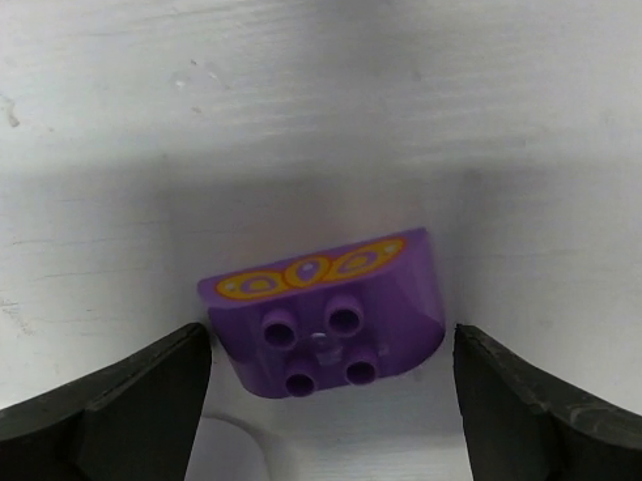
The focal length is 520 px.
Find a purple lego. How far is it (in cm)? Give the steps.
Position in the image: (345, 315)
Opposite edges: (224, 345), (438, 295)
Apparent size = sqrt((438 - 224)^2 + (345 - 295)^2) = 220 px
Real size: about 5.7 cm
Distance = focal length * real size / apparent size = 520 * 5.7 / 220 = 13.5 cm
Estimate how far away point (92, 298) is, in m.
0.142
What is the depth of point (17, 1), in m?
0.104
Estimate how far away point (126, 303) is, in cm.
14.3
